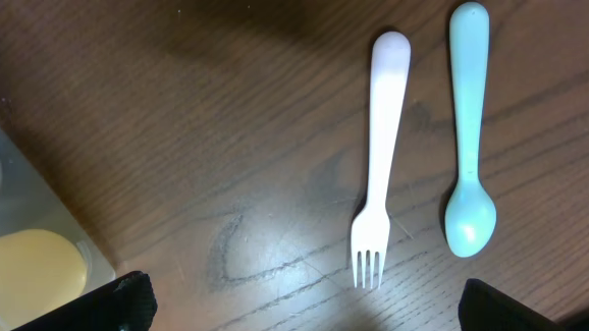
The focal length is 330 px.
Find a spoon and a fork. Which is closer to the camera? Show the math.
Spoon: at (471, 213), depth ≈ 20.9 cm
Fork: at (391, 49), depth ≈ 18.5 cm
Depths: 18.5 < 20.9
Answer: fork
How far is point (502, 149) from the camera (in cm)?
20.9
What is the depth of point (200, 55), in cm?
19.2
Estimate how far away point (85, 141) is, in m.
0.205
